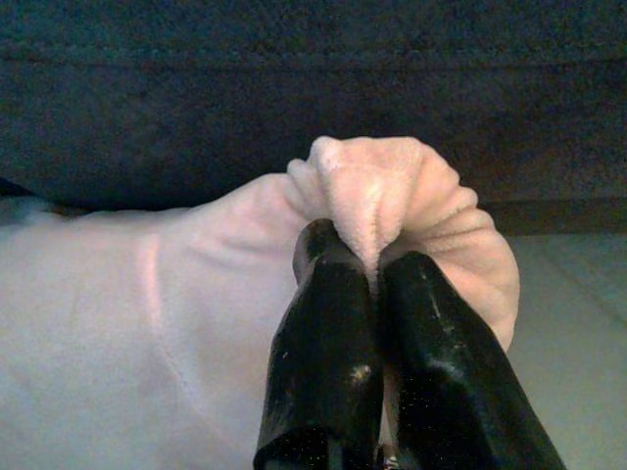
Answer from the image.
Input: I want to know how far the pillow at pixel (377, 191) is from the camera. Answer in inches. Use a full sentence.
Output: The distance between the lens and the pillow at pixel (377, 191) is 3.6 inches.
Input: I want to know how far the spot at pixel (279, 360) is from the camera. Answer in inches. Use a full sentence.
Output: The distance between the lens and the spot at pixel (279, 360) is 2.4 inches.
Input: I want to know how far the spot at pixel (593, 55) is from the camera. Answer in inches. Use a full sentence.
Output: The distance between the lens and the spot at pixel (593, 55) is 4.4 inches.
Input: I want to know how far the spot at pixel (287, 94) is from the camera. Answer in inches. Use a full sentence.
Output: The distance between the lens and the spot at pixel (287, 94) is 4.8 inches.
